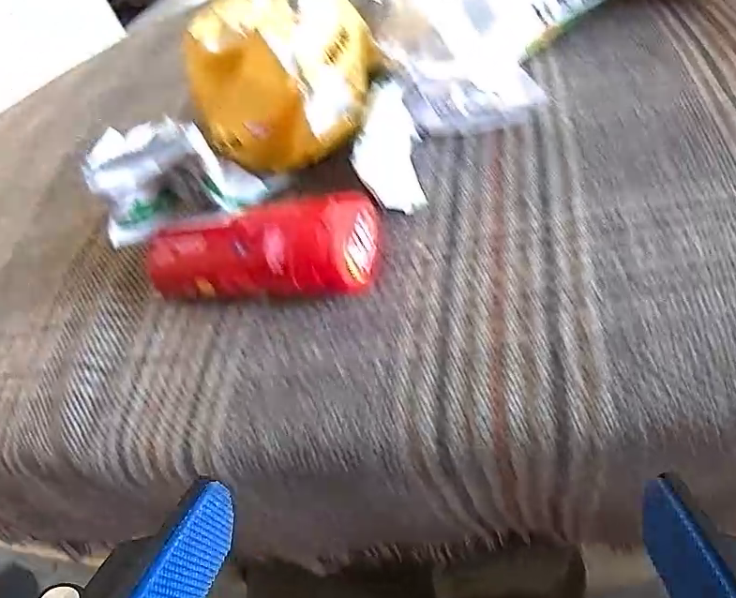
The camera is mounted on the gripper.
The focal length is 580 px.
**Question:** Report the depth value at the surface at (x=501, y=373). Report lengths in cm. Reply in plain English.
**Answer:** In this image, the depth of the surface at (x=501, y=373) is roughly 16 cm.

**Question:** Point to the red tube. It may not be in the frame, in which case answer 'unknown'.
**Answer:** (x=266, y=247)

**Question:** Is a yellow bag visible?
**Answer:** yes

**Question:** From this vantage point, how far off is the plaid cloth at pixel (x=527, y=297)? Report lengths in cm. Reply in plain English. It may not be in the frame, in which case answer 'unknown'.
**Answer:** Relative to the camera, the plaid cloth at pixel (x=527, y=297) sits at a depth of 17 cm.

